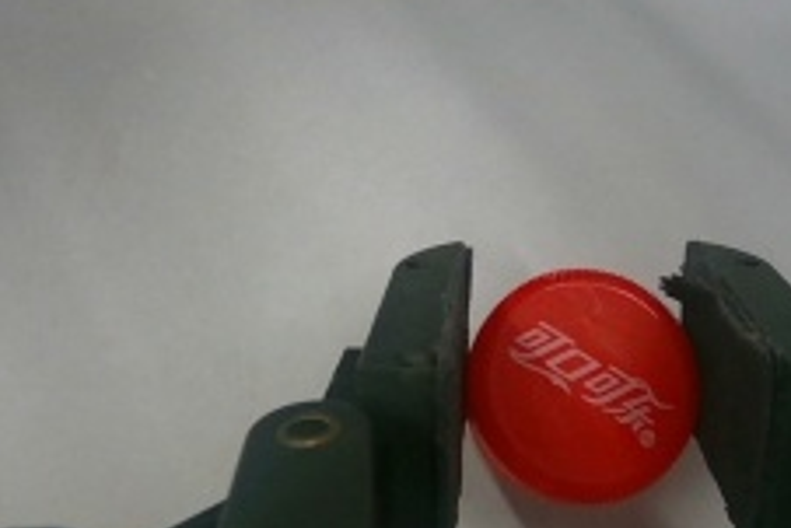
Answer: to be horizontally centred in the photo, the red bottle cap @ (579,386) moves left.
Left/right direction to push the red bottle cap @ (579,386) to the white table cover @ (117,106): left.
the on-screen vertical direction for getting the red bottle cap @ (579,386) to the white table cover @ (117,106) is up
